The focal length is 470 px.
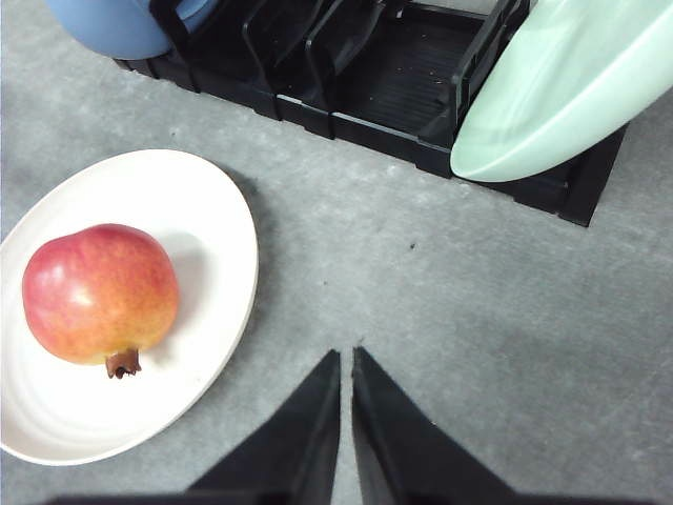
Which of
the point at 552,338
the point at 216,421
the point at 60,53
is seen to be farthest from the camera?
the point at 60,53

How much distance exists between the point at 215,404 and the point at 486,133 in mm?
212

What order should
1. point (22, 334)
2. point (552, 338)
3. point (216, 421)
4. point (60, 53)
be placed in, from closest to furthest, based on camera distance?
point (552, 338) < point (216, 421) < point (22, 334) < point (60, 53)

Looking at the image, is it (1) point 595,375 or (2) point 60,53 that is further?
(2) point 60,53

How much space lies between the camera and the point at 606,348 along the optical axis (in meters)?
0.23

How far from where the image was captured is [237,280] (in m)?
0.29

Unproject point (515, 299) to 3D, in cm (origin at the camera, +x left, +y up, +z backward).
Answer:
(-8.9, -2.5, -25.0)

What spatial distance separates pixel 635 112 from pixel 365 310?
0.530 feet

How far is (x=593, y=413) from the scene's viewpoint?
220mm

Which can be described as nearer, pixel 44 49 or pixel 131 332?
pixel 131 332

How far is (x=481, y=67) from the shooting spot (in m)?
0.27

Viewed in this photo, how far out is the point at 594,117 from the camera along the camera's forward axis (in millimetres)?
152

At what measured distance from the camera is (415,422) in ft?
0.28

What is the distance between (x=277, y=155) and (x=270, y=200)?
3.7cm

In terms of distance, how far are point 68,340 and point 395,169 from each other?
207 millimetres

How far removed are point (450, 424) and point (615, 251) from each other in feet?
0.40

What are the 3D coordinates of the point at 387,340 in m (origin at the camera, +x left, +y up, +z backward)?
(-0.023, -0.048, -0.259)

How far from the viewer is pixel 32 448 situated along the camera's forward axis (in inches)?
10.13

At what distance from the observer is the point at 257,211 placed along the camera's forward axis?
319mm

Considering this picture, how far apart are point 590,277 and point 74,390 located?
0.30 metres

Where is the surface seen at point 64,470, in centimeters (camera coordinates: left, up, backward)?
(16.3, -12.7, -27.5)

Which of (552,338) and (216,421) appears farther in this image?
(216,421)

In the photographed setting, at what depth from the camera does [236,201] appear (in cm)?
29.6
